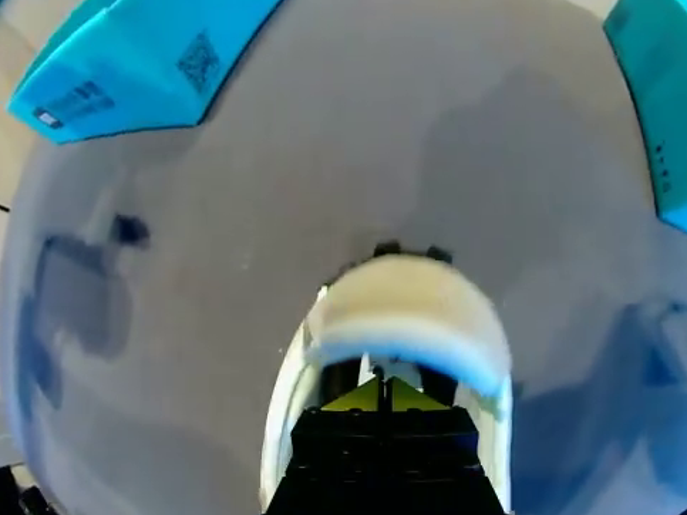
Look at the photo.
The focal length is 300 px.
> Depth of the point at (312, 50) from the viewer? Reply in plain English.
The camera sees the point at (312, 50) at a depth of 22.1 cm.
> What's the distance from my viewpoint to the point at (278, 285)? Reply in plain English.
Seen from the camera, the point at (278, 285) lies at a depth of 18.4 cm.
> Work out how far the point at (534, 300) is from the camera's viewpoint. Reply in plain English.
The point at (534, 300) lies at roughly 15.8 cm from the camera.
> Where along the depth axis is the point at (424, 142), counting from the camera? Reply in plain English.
Looking through the camera, the point at (424, 142) is about 18.8 cm away.
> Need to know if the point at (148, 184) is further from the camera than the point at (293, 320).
Yes.
